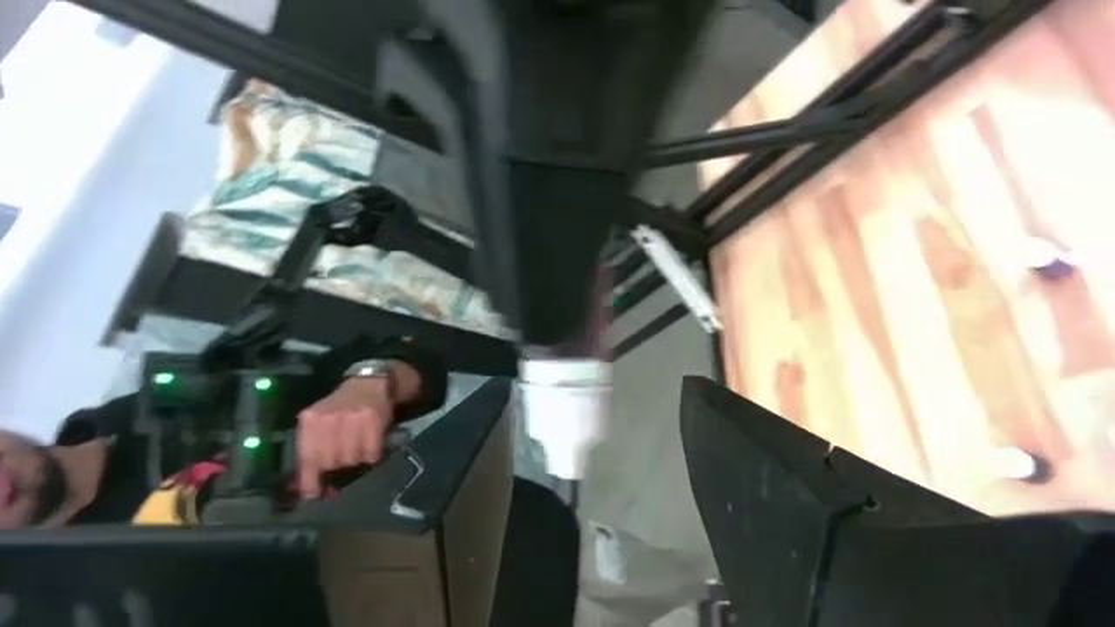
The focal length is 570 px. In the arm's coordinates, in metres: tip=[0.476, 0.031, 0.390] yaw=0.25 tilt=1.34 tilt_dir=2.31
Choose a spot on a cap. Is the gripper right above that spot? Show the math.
Cap: pixel (561, 410)
Going straight down, the gripper lands at: (609, 404)
Offset right in the picture ≈ -0.007 m
Offset up in the picture ≈ 0.001 m
Picture right, in the arm's axes = (cos(yaw), sin(yaw)) = (cos(0.25), sin(0.25)) = (0.969, 0.247)
Picture up, in the arm's axes = (-sin(yaw), cos(yaw)) = (-0.247, 0.969)
Move = offset right × picture right + offset up × picture up = -0.007 × (0.969, 0.247) + 0.001 × (-0.247, 0.969) = (-0.007, -0.001) m
Goal = tip + move = (0.476, 0.031) + (-0.007, -0.001) = (0.469, 0.030) m
Length of the move = √((-0.007)² + (-0.001)²) = 0.007 m
Lined up (within 0.02 m)? 0.007 < 0.02, so yes
